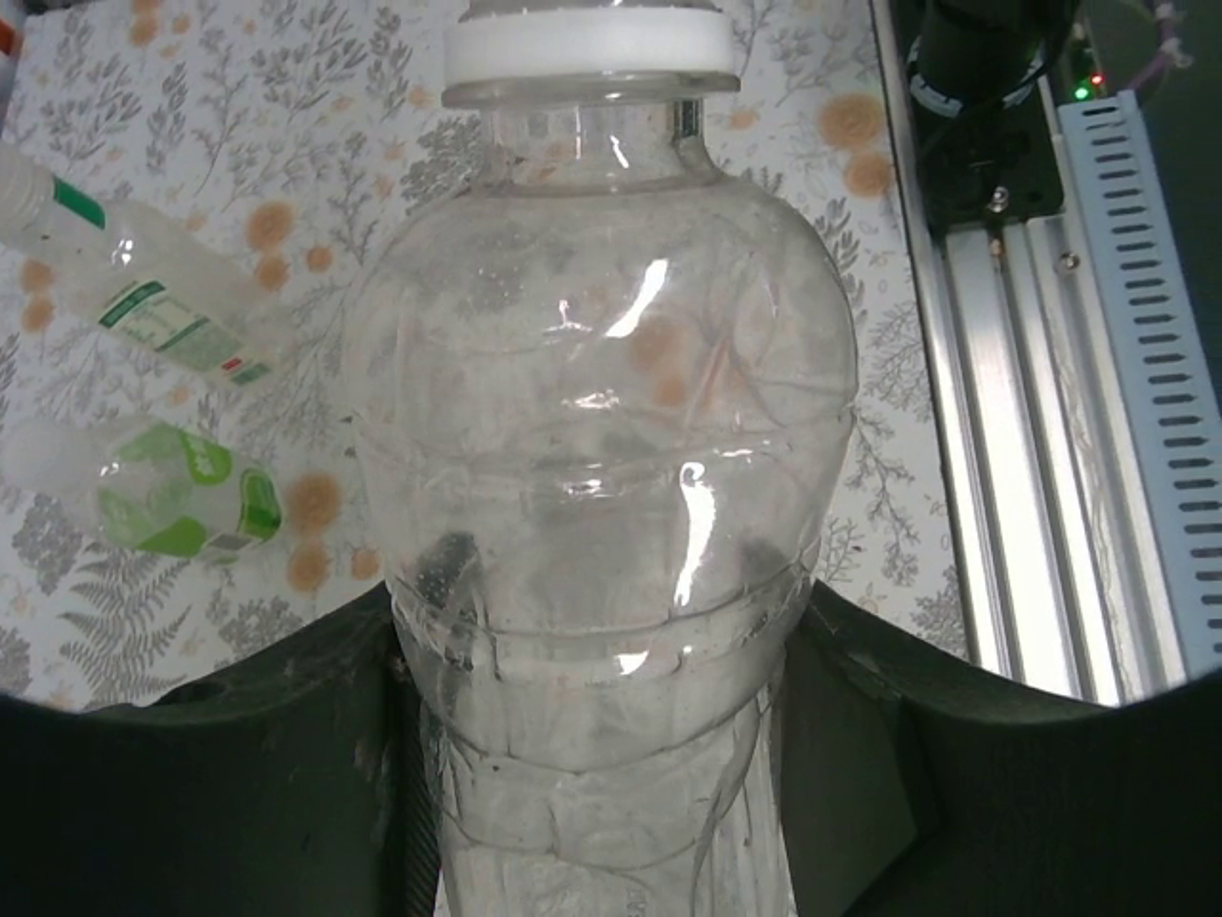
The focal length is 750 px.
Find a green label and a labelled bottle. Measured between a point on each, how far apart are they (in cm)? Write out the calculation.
Green label: at (69, 195), depth ≈ 35.3 cm
Labelled bottle: at (146, 486), depth ≈ 36.3 cm
Difference in the image plane ≈ 14.2 cm
Depth difference = 36.3 - 35.3 = 1.0 cm
Total distance = √(difference in the image plane² + depth difference²) = √(14.2² + 1.0²) = 14.2 cm
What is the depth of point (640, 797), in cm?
8.1
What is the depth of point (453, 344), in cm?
7.0
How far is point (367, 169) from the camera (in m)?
0.533
